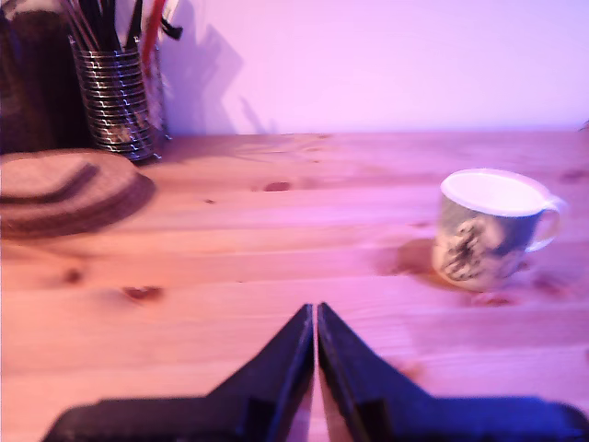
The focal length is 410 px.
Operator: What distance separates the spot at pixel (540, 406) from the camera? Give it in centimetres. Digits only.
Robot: 5
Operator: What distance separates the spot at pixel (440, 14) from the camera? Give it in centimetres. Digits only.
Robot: 67
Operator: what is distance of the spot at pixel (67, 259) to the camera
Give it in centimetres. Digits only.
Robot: 39
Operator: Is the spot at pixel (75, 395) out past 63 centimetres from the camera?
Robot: Nope
